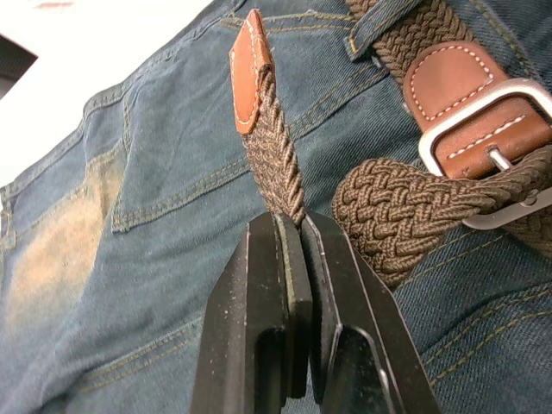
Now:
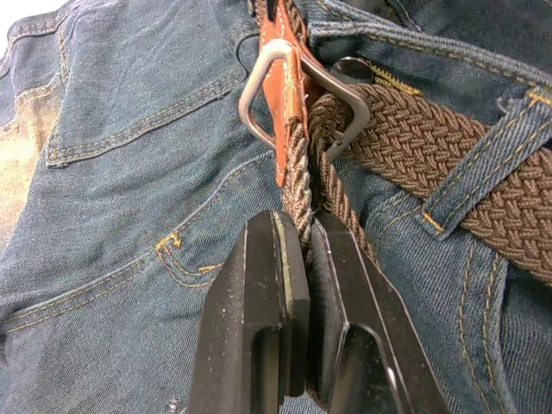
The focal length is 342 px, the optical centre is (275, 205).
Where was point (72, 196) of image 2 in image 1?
[131, 260]
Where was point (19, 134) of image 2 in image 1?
[87, 197]
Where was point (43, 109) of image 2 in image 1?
[108, 173]
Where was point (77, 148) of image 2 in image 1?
[137, 213]
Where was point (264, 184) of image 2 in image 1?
hidden
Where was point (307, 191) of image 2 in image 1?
moved
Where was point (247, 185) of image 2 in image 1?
hidden
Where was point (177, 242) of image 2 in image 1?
hidden
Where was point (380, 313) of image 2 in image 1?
on the gripper
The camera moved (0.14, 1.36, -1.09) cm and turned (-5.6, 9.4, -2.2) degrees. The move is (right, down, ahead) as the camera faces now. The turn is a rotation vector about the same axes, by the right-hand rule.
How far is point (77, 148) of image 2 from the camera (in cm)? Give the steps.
In image 1: (137, 213)
Lens distortion: small
With the camera's turn undone = (137, 213) rotated by (5.6, -9.4, 2.2) degrees = (66, 172)
Parallax in y = 172 - 148 = 24 px
Pixels from centre = 172 - 205 = -33 px
Depth = (focal length * move down - pixels from centre * move ahead) / parallax = (342 * 1.36 - (-33) * (-1.09)) / 24 = (465.12 - 35.97) / 24 = 429.15 / 24 = 17.9 cm
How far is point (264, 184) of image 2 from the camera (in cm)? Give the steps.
In image 1: hidden, so can't triangulate
Depth by eye: about 13.4 cm
